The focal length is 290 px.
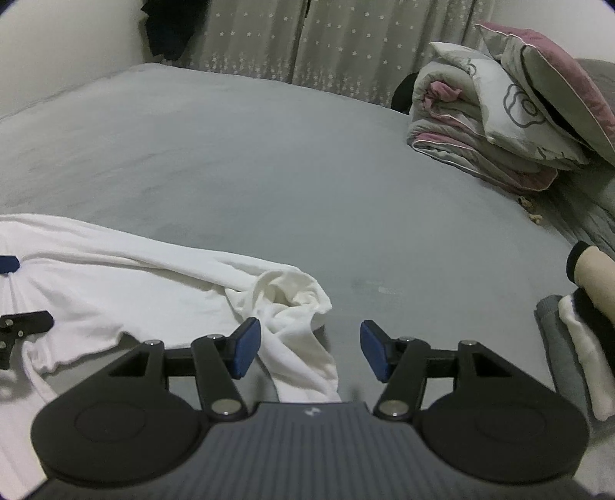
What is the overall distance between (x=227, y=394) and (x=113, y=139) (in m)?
0.554

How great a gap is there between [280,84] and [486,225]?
42.57 inches

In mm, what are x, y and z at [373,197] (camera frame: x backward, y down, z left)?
(-414, -85, -94)

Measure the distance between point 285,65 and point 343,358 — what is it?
7.394ft

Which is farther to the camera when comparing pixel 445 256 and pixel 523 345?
pixel 445 256

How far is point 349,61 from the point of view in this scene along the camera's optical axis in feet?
5.746

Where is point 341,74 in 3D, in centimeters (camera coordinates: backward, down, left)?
(-182.0, -134.1, -23.5)

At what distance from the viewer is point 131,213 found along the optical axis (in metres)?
0.274

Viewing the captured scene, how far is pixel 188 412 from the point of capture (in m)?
0.052

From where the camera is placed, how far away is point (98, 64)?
125.1 cm

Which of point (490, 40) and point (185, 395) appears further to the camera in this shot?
point (490, 40)

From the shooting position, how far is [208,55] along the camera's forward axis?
72.08 inches

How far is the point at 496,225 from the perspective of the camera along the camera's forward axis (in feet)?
1.482

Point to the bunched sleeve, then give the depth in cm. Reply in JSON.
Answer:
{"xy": [291, 303], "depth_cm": 18.7}

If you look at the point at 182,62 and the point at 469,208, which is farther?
the point at 182,62

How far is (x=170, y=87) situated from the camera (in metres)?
0.799

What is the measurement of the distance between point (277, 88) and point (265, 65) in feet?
3.972

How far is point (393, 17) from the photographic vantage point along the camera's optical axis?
4.804ft
